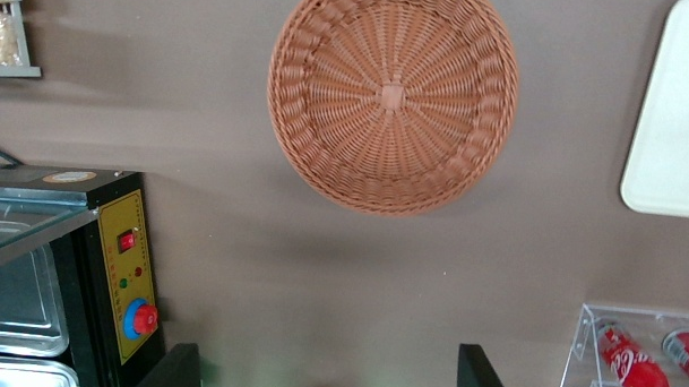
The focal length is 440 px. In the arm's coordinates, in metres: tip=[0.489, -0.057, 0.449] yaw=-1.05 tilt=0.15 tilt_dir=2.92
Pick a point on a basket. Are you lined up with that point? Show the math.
Basket: pixel (392, 86)
Where the gripper would land: (388, 160)
Error right in the image ≈ 0.004 m
Error up in the image ≈ 0.093 m
Image right, in the arm's axes = (cos(yaw), sin(yaw)) = (cos(-1.05), sin(-1.05)) = (0.498, -0.867)
Image up, in the arm's axes = (-sin(yaw), cos(yaw)) = (0.867, 0.498)
Move = error right × image right + error up × image up = 0.004 × (0.498, -0.867) + 0.093 × (0.867, 0.498) = (0.083, 0.043) m
New position = tip + move = (0.489, -0.057) + (0.083, 0.043) = (0.572, -0.014) m
Length of the move = √(0.083² + 0.043²) = 0.093 m
Lined up (within 0.02 m)? 0.093 ≥ 0.02, so no
